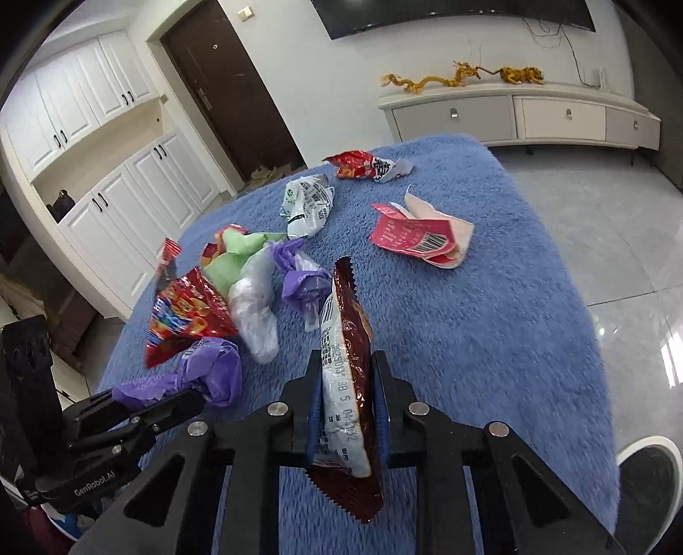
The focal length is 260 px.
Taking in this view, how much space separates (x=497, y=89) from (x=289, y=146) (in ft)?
5.66

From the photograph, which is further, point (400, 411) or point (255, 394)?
point (255, 394)

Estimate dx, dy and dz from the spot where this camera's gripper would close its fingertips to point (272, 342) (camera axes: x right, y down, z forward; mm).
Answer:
(-51, -2, 39)

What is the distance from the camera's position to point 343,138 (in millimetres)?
1371

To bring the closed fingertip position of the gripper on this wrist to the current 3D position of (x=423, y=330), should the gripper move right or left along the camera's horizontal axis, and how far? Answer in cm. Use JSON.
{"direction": "right", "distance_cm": 4.3}

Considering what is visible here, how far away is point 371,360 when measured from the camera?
0.364 feet

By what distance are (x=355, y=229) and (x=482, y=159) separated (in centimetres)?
17.4

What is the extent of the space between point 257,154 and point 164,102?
1115mm

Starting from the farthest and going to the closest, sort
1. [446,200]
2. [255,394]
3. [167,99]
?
[167,99] → [446,200] → [255,394]

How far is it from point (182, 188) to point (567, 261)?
8.290 feet

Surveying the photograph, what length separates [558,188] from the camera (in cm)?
80.5

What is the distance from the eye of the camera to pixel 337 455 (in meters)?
0.08

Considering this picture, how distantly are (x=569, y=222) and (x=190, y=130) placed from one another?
2.71 meters

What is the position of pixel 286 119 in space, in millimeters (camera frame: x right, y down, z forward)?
(-367, -1032, 1316)

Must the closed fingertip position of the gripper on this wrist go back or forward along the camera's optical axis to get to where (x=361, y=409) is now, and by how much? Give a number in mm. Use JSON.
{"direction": "back", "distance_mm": 40}

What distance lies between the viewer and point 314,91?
1.15 metres

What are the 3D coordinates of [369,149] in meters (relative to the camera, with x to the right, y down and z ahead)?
(0.130, -0.836, 1.399)

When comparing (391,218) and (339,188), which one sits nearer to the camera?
(391,218)

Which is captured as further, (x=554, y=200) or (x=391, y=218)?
(x=554, y=200)

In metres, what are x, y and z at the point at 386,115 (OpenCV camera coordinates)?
(0.179, -0.797, 0.996)

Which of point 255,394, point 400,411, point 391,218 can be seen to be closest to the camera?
point 400,411

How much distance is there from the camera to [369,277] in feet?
0.63

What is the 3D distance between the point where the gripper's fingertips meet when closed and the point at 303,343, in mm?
56

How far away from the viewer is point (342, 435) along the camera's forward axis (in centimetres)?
8.4

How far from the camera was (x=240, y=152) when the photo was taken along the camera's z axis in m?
2.09

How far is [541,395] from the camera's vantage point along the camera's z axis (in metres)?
0.10

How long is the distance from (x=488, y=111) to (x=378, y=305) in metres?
1.23
